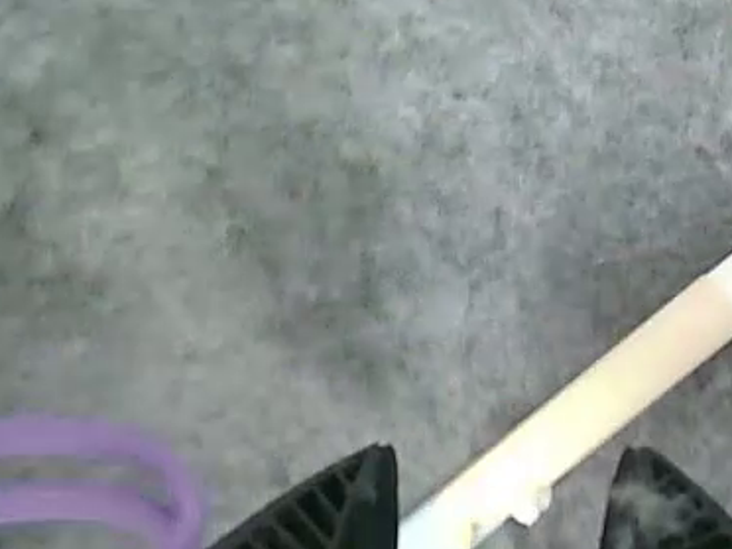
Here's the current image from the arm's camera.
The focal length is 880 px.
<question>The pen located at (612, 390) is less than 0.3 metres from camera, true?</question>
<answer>yes</answer>
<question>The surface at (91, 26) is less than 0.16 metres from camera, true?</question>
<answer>no</answer>
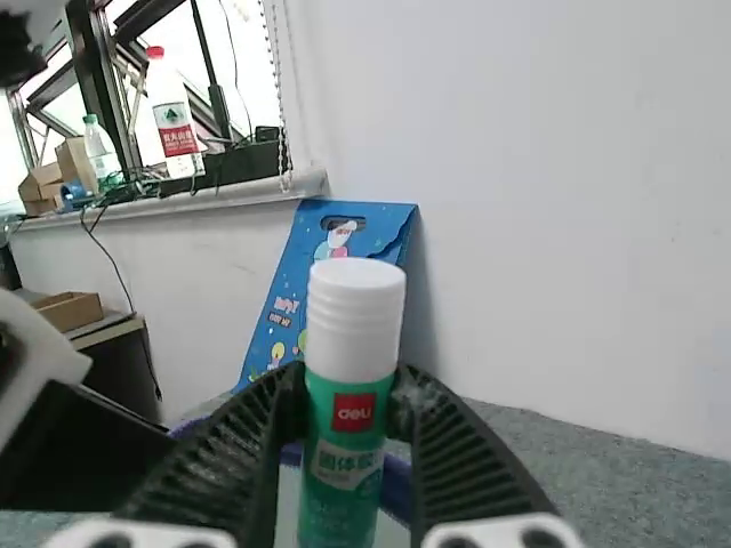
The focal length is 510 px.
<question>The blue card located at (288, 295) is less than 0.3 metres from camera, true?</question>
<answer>no</answer>
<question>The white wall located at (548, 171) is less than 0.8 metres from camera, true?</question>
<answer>yes</answer>
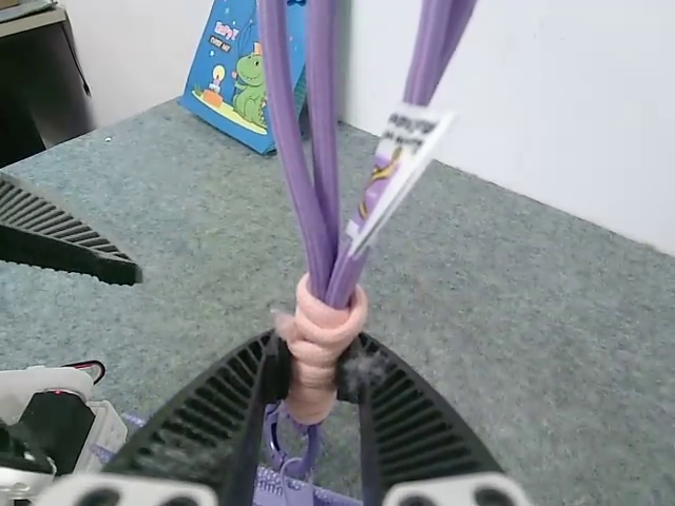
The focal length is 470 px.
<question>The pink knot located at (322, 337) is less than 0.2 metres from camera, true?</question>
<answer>yes</answer>
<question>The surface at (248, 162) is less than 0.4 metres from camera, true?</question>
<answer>no</answer>
